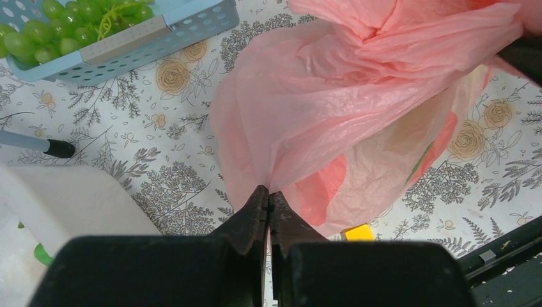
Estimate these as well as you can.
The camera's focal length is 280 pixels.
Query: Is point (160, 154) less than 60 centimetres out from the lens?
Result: Yes
